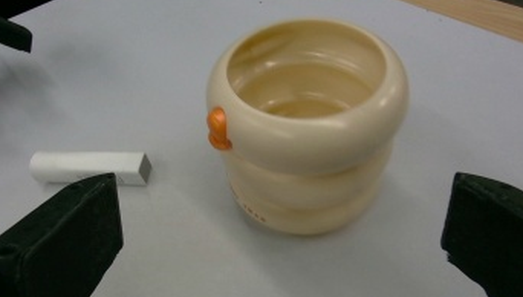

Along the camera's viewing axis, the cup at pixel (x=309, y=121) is 5.7 in out.
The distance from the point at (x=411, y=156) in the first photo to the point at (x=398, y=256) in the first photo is 3.1 in.
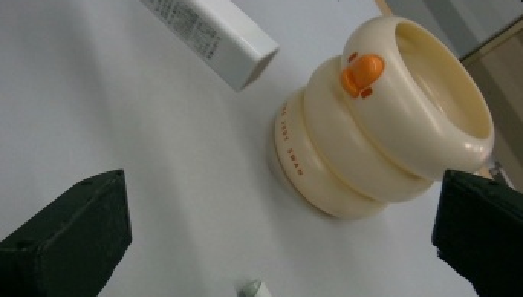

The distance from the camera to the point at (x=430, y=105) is 6.3 in.
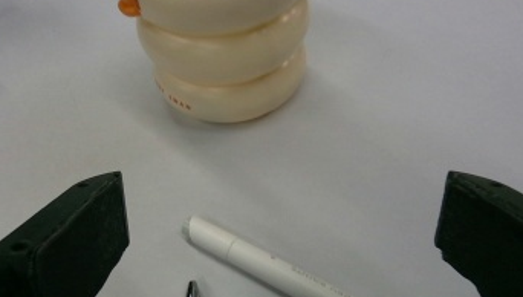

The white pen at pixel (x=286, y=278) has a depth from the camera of 5.9 in.
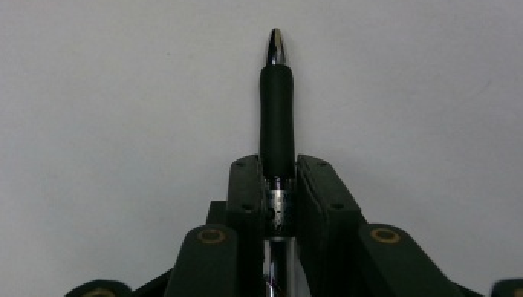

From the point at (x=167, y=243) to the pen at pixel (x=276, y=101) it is 2.3 in.
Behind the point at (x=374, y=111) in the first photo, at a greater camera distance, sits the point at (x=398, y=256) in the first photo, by 2.1 in.
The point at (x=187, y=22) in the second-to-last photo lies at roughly 6.0 in from the camera.
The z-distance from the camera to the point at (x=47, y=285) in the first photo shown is 2.3 in.
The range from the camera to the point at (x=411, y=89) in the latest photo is 4.7 in.
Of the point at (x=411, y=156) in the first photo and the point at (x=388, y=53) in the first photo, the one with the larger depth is the point at (x=411, y=156) in the first photo.
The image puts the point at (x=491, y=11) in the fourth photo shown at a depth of 4.9 in.
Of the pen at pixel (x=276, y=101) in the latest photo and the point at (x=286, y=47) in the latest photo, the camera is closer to the pen at pixel (x=276, y=101) in the latest photo.
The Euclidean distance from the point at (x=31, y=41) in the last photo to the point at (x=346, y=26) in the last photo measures 4.9 in.
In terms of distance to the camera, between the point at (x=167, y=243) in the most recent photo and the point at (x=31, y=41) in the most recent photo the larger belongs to the point at (x=31, y=41) in the most recent photo.
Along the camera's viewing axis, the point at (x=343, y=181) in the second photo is 7.6 in out.
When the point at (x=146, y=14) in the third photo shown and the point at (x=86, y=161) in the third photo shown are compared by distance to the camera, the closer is the point at (x=146, y=14) in the third photo shown.
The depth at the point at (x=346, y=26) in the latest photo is 5.0 in.
